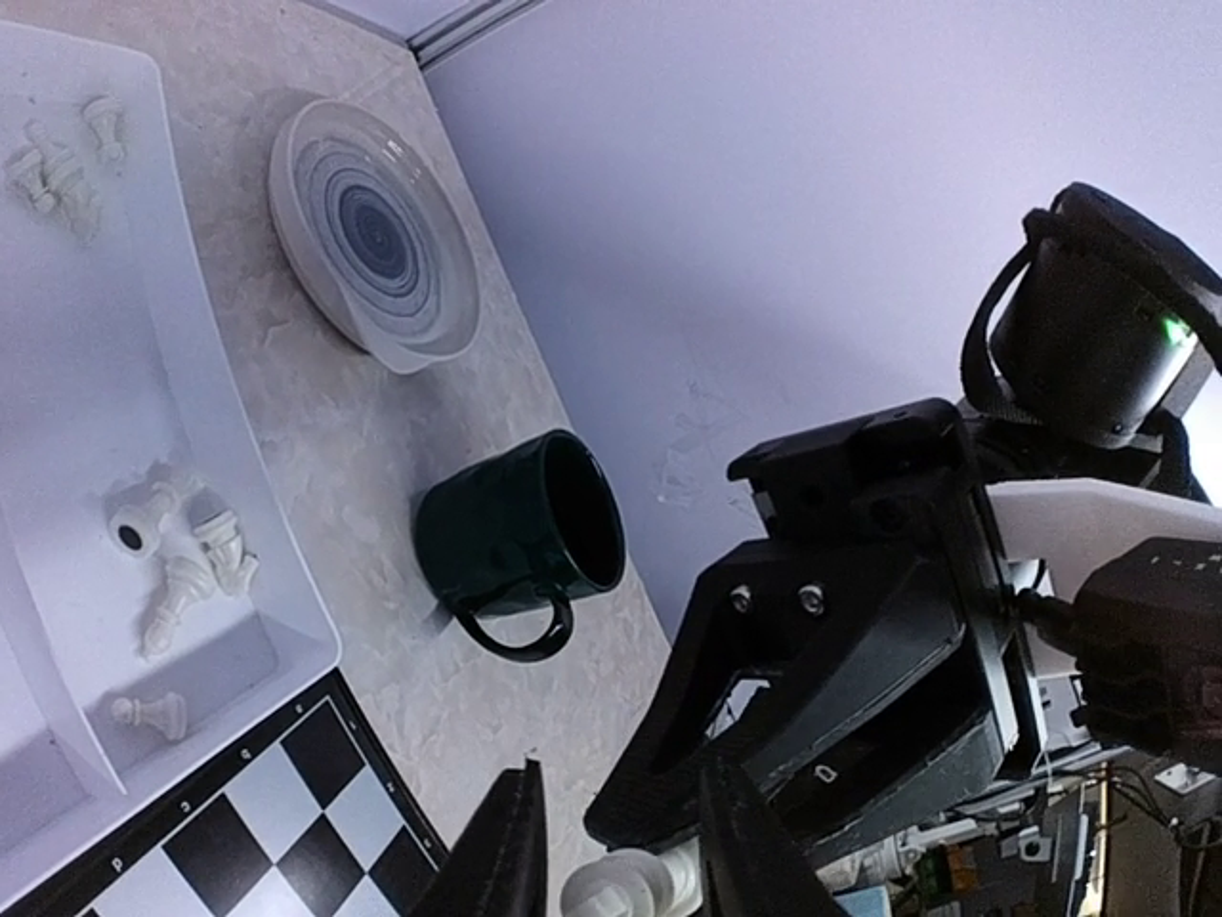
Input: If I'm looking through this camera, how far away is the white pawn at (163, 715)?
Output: 17.3cm.
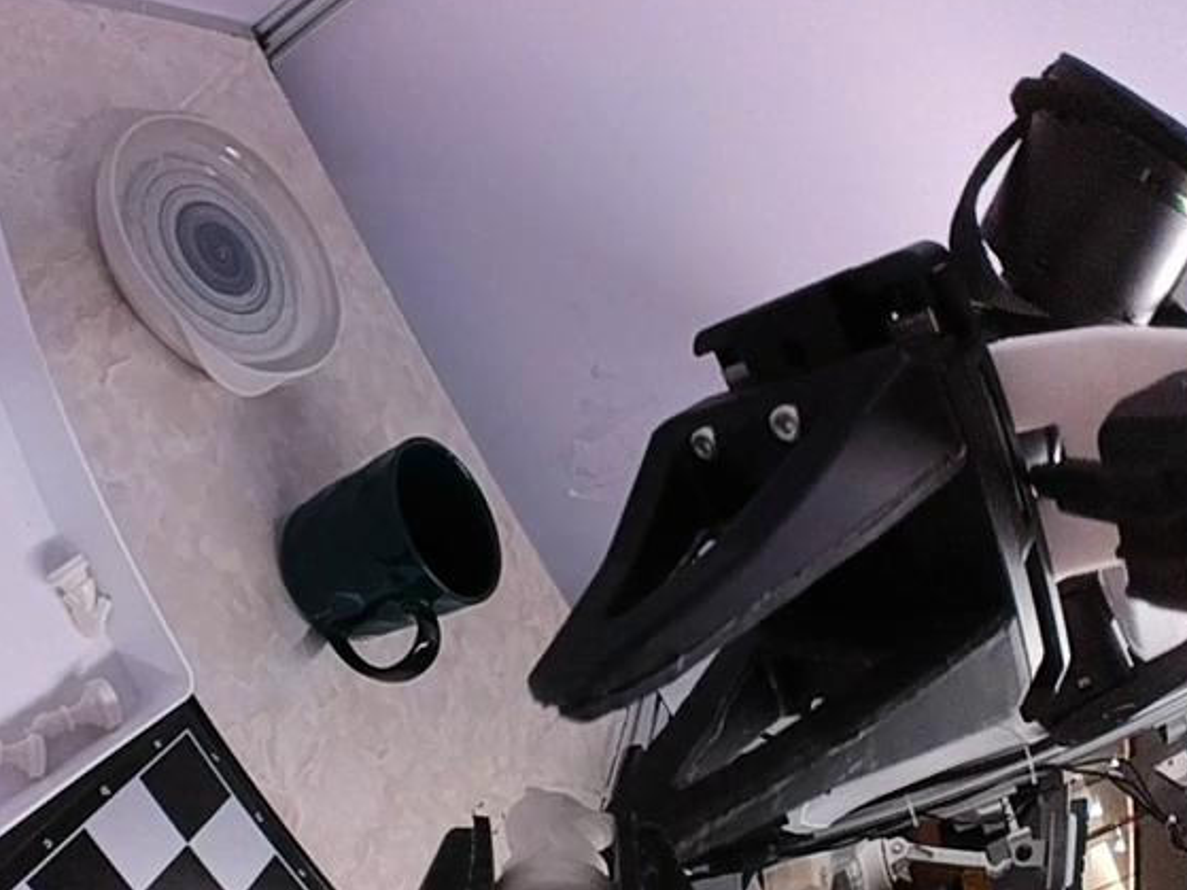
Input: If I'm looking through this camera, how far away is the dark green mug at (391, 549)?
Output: 33.8cm.
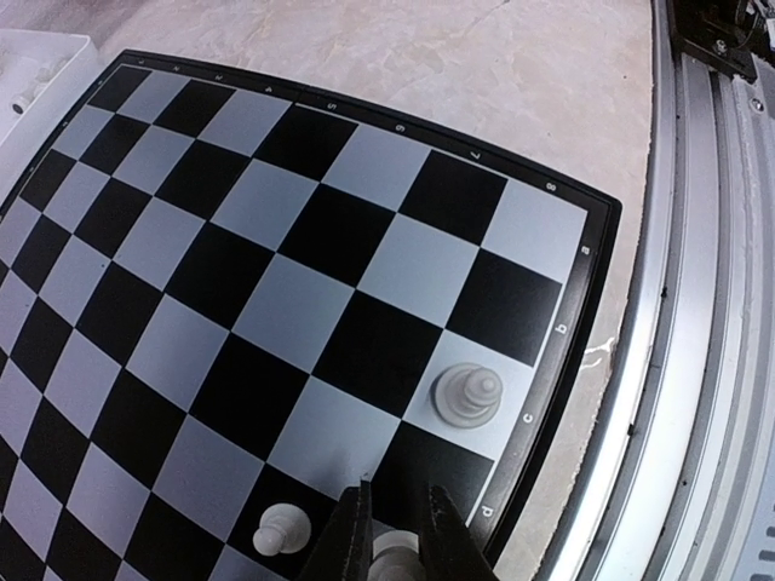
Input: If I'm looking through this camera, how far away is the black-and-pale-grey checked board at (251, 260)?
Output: 14.5cm.
